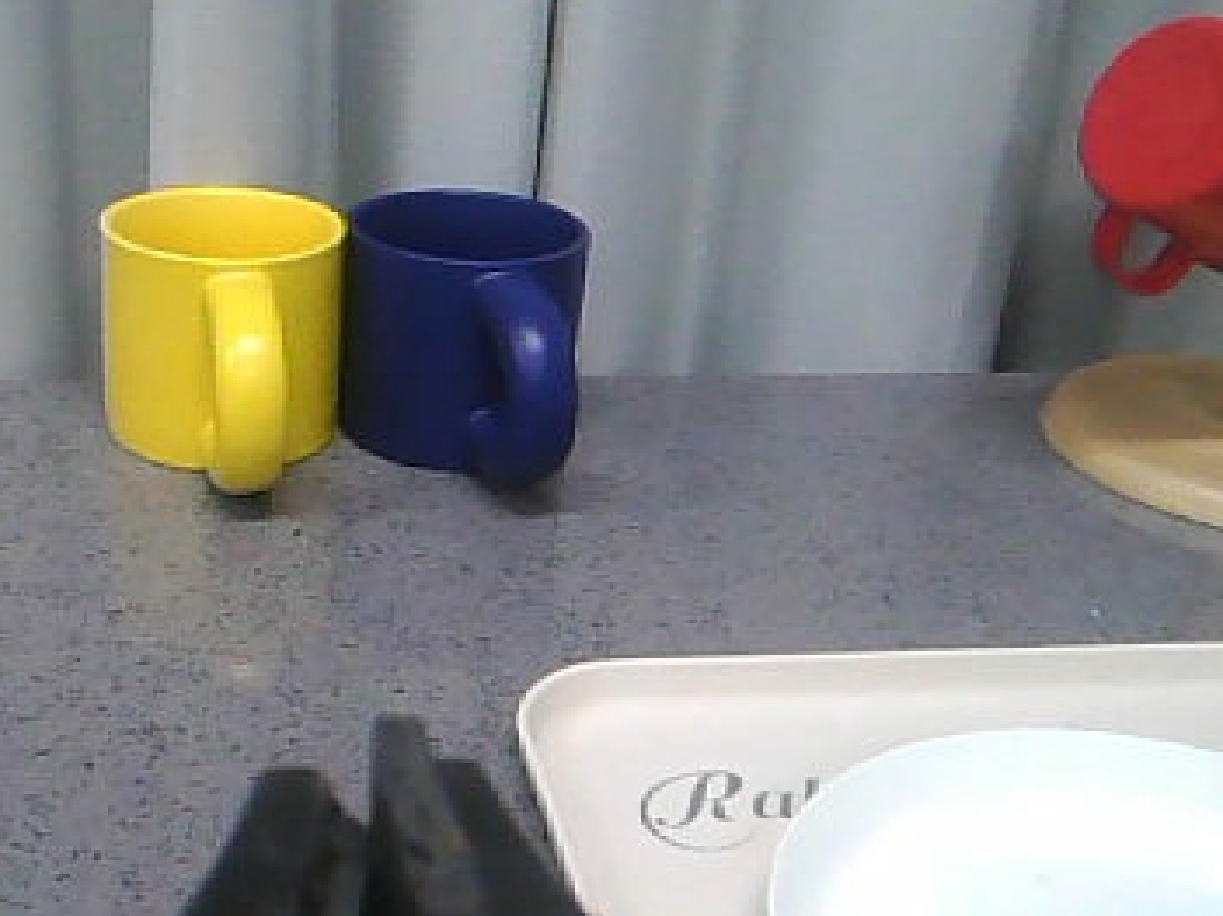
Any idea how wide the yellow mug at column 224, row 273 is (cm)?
It measures about 8.2 centimetres.
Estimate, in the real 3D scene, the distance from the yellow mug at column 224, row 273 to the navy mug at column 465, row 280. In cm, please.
It's about 8.1 centimetres.
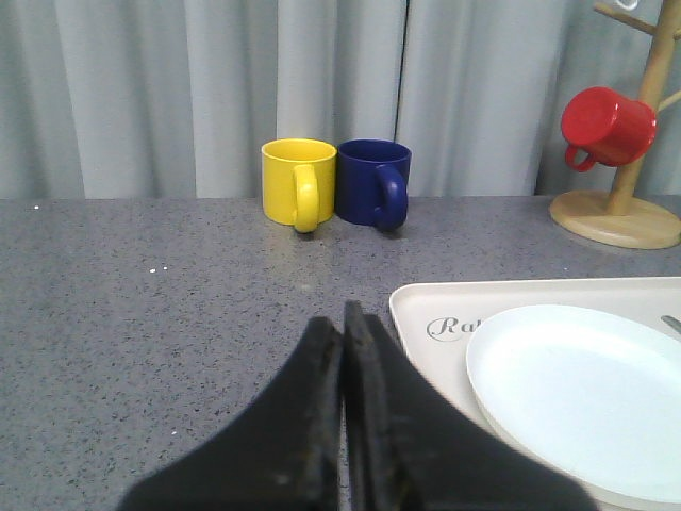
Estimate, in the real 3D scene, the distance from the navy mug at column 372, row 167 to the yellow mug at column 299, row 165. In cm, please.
It's about 8.1 centimetres.
